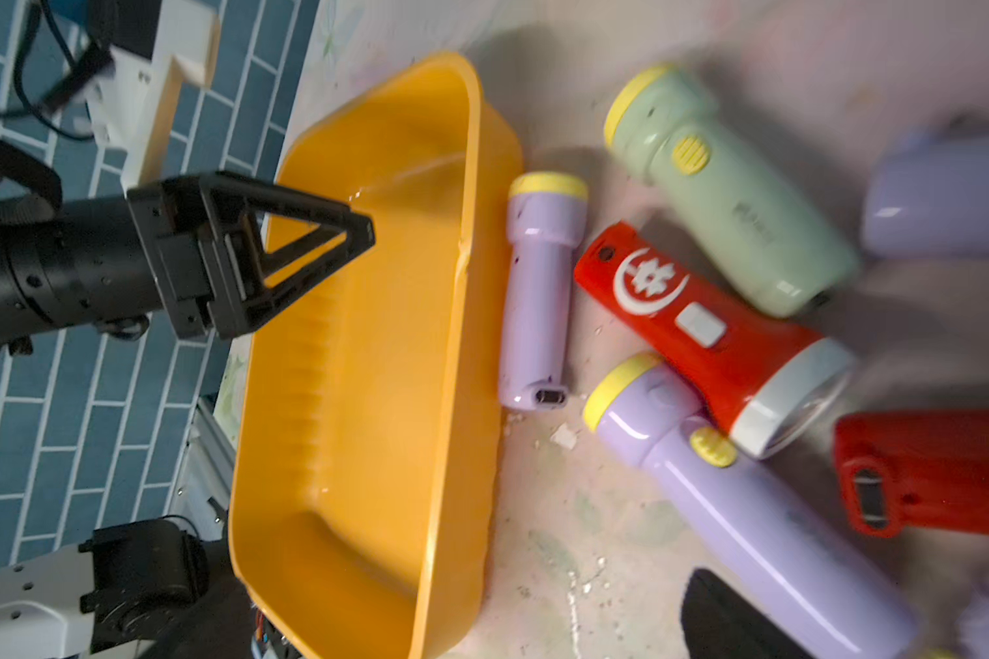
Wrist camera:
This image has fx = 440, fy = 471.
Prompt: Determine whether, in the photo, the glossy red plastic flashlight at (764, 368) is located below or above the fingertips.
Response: above

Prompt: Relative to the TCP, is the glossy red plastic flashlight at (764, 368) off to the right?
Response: yes

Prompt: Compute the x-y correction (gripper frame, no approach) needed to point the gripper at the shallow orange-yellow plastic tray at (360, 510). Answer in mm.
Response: left 82 millimeters / down 197 millimeters

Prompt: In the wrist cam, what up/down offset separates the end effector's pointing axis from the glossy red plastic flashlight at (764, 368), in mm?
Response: up 7 millimeters

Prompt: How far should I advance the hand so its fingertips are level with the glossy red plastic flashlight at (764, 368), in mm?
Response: 80 millimeters

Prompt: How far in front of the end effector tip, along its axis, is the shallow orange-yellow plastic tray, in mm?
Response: 210 millimeters

